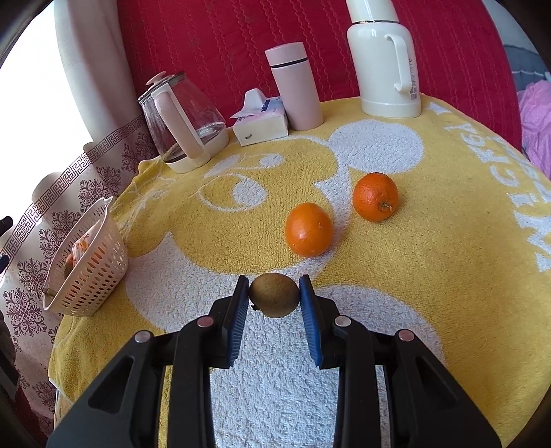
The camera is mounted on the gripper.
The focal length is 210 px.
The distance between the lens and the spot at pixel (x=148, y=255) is 0.238 metres.
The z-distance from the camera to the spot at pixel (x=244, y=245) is 0.197 metres.
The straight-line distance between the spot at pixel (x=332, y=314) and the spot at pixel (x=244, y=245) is 0.126 metres.
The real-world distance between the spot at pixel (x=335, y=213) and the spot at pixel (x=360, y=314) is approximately 0.096 metres.
